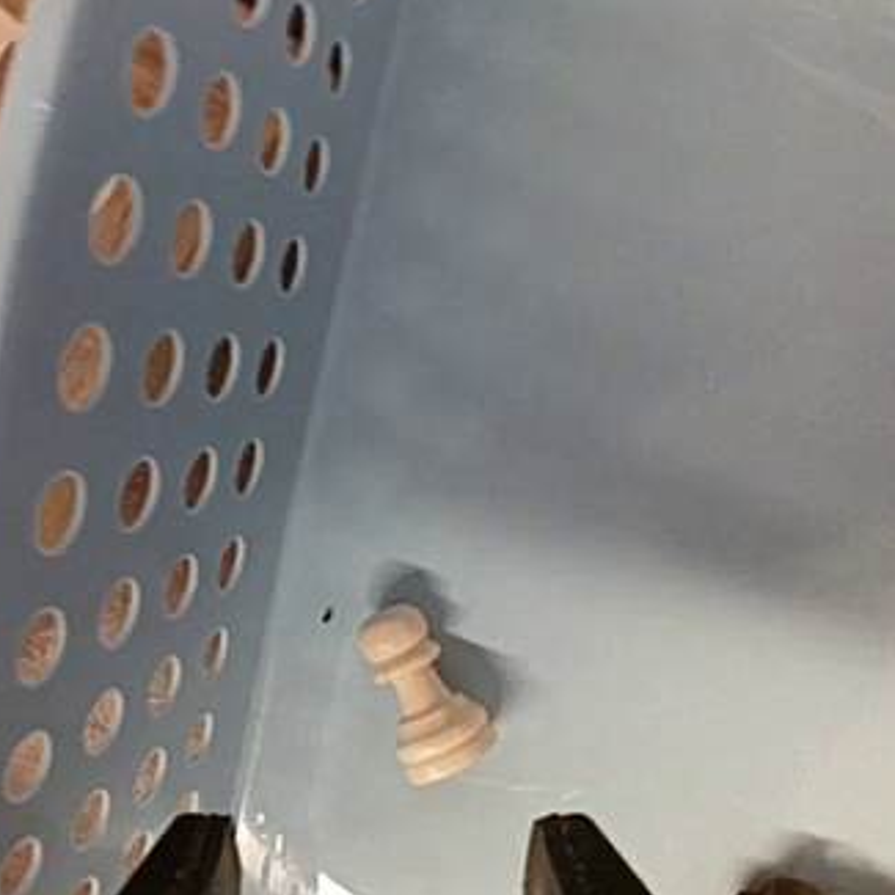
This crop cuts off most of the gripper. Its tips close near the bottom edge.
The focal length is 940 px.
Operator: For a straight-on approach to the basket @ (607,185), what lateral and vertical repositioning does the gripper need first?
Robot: Move 4 centimetres to the right and 6 centimetres up to align with the basket.
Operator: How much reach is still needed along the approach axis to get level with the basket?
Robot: About 8 centimetres along the axis.
